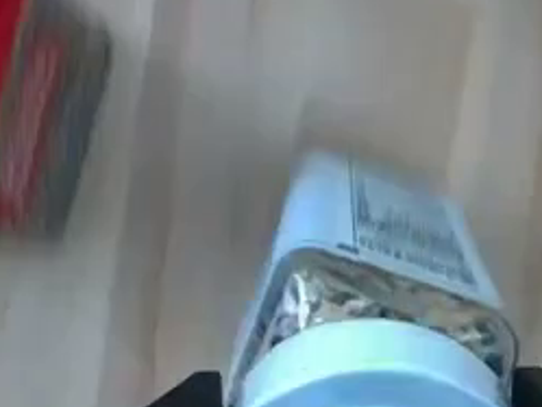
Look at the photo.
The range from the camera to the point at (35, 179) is 6.0 in.
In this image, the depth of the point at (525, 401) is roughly 3.7 in.
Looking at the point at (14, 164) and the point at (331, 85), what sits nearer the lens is the point at (14, 164).
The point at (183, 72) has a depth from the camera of 7.5 in.
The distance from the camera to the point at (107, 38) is 7.4 in.
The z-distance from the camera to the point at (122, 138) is 7.5 in.
